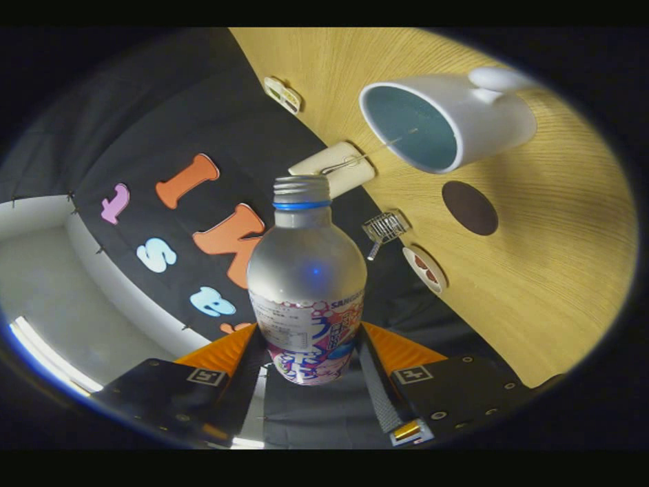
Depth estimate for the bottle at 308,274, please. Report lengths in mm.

Maybe 96 mm.

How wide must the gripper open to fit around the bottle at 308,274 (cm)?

About 5.9 cm across.

